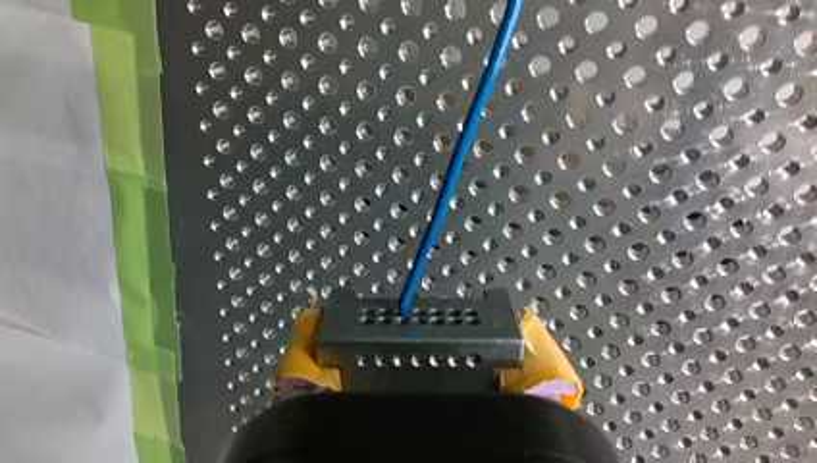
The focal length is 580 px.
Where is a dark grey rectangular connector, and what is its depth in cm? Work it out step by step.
Location: (434, 352)
Endpoints: (318, 340), (521, 340)
Span in the image = 521 - 318 = 203 px
Physical span: about 4.0 cm
Depth = focal length * physical span / span in the image = 580 * 4.0 / 203 = 11.4 cm
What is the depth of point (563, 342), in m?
0.32
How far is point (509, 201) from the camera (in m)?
0.29
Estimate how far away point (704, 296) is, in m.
0.28
